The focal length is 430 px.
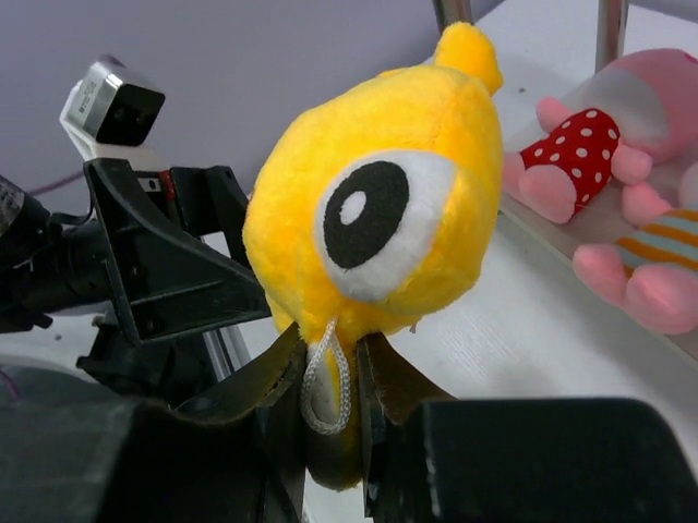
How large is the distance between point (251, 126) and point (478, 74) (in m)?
0.572

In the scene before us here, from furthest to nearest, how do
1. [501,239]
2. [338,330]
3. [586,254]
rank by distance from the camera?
[501,239] > [586,254] > [338,330]

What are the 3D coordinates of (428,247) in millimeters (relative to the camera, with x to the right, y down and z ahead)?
(18, -4, 100)

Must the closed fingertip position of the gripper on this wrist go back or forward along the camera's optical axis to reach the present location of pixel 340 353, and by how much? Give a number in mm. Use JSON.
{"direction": "back", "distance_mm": 38}

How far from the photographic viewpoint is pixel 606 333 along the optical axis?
391 millimetres

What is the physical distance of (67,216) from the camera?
28.4 cm

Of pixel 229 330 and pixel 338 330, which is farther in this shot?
pixel 229 330

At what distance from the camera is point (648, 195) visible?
1.081ft

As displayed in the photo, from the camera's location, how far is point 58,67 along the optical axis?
52.9 cm

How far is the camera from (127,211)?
0.734 ft

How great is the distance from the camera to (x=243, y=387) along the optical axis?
82 millimetres

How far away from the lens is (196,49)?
0.580 metres

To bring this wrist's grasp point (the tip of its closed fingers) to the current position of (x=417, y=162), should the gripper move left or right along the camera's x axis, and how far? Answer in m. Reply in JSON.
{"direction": "right", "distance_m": 0.022}

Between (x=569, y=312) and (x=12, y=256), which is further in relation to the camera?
(x=569, y=312)

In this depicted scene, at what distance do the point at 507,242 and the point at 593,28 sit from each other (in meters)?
0.350

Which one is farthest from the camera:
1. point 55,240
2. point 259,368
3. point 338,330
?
point 55,240

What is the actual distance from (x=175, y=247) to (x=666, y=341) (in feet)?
1.146

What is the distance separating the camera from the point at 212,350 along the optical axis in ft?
1.819

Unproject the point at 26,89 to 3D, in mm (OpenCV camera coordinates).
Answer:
(-405, -218, 531)

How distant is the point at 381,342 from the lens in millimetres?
110

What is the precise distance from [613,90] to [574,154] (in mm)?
64

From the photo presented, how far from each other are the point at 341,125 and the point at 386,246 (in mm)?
41

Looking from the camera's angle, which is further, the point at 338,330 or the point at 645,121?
the point at 645,121

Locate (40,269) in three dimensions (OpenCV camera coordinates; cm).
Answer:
(-19.9, 0.3, 27.3)

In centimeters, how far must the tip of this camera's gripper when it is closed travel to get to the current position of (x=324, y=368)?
4.0

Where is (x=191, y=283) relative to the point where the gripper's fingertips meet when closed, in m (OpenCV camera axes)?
(-0.080, -0.009, 0.080)

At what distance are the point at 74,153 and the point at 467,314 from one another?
0.575 metres
